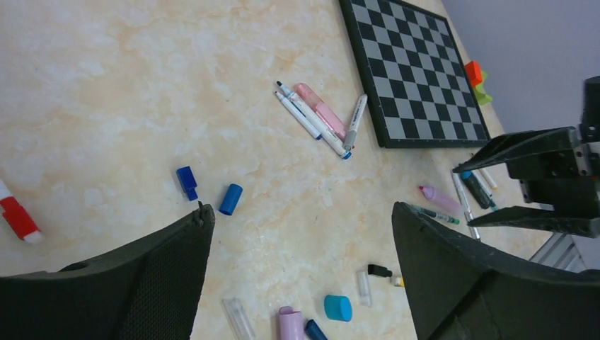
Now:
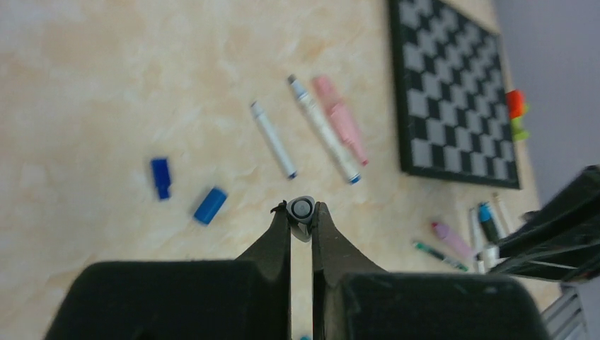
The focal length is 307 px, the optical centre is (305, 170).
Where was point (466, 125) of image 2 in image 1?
[431, 98]
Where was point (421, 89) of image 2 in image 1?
[384, 75]
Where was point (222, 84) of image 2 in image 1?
[219, 102]
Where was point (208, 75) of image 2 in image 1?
[207, 96]
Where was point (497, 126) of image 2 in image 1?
[460, 95]
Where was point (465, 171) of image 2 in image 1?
[438, 137]
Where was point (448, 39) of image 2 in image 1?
[400, 28]
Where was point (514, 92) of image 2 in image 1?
[471, 63]
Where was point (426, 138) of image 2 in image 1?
[397, 115]
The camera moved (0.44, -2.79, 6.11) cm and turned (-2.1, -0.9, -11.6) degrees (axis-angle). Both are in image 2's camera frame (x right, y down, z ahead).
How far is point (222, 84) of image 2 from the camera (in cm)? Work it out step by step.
Match in image 1: (219, 102)
Lens distortion: small
Corrected for the turn = (219, 102) rotated by (2.1, 0.9, 11.6) degrees = (240, 75)
Shift in x = 240 - 222 = 18 px
Pixels from centre = 240 - 305 = -65 px
Depth = (focal length × move right - pixels from centre × move ahead) / shift = (307 × 0.44 - (-65) × 6.11) / 18 = (135.08 - (-397.15)) / 18 = 532.23 / 18 = 29.6 cm
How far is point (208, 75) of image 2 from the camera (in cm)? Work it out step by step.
Match in image 1: (207, 96)
Lens distortion: small
Corrected for the turn = (207, 96) rotated by (2.1, 0.9, 11.6) degrees = (229, 67)
Shift in x = 229 - 208 = 21 px
Pixels from centre = 229 - 305 = -76 px
Depth = (focal length × move right - pixels from centre × move ahead) / shift = (307 × 0.44 - (-76) × 6.11) / 21 = (135.08 - (-464.36)) / 21 = 599.44 / 21 = 28.5 cm
